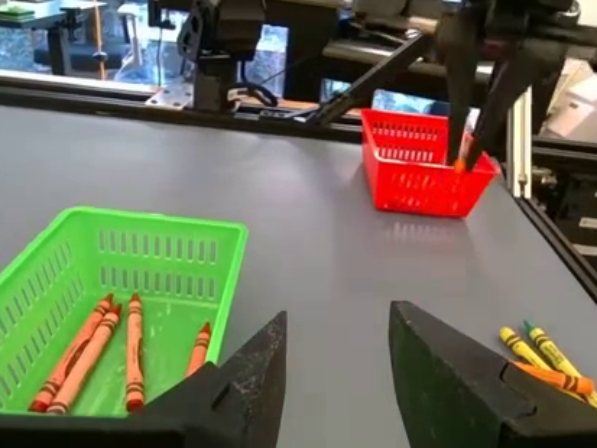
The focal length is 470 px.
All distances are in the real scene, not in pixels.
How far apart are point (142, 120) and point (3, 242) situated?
295mm

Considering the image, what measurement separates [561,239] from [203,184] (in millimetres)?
346

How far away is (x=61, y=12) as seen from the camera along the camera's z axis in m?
1.899

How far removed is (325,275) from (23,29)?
6.052ft

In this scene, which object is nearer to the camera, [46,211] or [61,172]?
[46,211]

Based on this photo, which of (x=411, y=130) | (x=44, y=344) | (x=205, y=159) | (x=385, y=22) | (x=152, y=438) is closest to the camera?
(x=152, y=438)

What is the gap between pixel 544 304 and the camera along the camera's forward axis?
0.352 meters

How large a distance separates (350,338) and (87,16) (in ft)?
7.672

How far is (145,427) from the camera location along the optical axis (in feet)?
0.113

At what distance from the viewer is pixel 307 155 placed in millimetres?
555

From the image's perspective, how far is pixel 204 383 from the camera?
0.215 ft

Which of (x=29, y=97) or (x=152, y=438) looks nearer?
(x=152, y=438)

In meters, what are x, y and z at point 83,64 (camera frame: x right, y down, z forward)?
(-1.026, -0.759, 2.214)

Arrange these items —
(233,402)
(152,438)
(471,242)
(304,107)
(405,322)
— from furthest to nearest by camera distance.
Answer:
1. (304,107)
2. (471,242)
3. (405,322)
4. (233,402)
5. (152,438)

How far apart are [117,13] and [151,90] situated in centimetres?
258.0

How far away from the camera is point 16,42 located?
287.3cm

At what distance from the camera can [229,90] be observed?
0.605 metres

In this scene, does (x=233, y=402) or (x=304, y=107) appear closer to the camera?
(x=233, y=402)

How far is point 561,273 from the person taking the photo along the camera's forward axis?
1.288 ft

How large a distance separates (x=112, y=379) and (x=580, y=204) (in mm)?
619

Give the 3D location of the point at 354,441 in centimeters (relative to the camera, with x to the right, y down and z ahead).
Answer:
(2.8, 10.9, 23.0)

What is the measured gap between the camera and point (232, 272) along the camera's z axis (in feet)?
0.782

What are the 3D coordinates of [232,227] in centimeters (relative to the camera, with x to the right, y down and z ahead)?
(-3.9, 0.2, 27.6)
